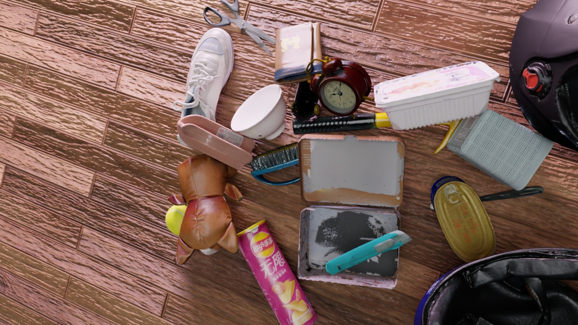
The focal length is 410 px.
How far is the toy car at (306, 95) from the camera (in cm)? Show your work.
Edges: (312, 64), (310, 120)
Physical size ≈ 10.4 cm
Size in pixels = √((312 - 310)² + (120 - 64)²) = 56 px
Depth = focal length · physical size / size in pixels = 410 · 10.4 / 56 = 76.1 cm
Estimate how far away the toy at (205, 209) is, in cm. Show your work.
Edges: (207, 155), (208, 254)
Physical size ≈ 18.6 cm
Size in pixels = √((208 - 207)² + (254 - 155)²) = 99 px
Depth = focal length · physical size / size in pixels = 410 · 18.6 / 99 = 77.0 cm
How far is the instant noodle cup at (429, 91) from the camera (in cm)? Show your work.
Edges: (375, 105), (500, 78)
Physical size ≈ 20.0 cm
Size in pixels = √((500 - 375)² + (105 - 78)²) = 128 px
Depth = focal length · physical size / size in pixels = 410 · 20.0 / 128 = 64.1 cm
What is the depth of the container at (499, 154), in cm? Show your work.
Edges: (461, 121), (537, 169)
Physical size ≈ 14.2 cm
Size in pixels = √((537 - 461)² + (169 - 121)²) = 90 px
Depth = focal length · physical size / size in pixels = 410 · 14.2 / 90 = 64.7 cm
